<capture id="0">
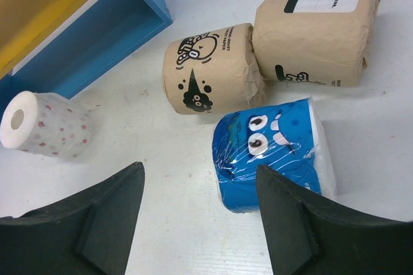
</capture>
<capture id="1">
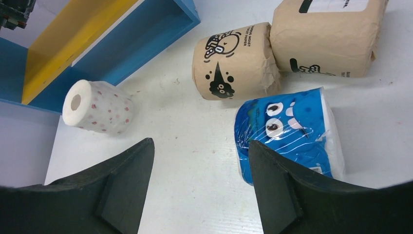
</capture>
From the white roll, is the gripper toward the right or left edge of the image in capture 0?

right

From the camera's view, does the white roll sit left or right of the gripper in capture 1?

left

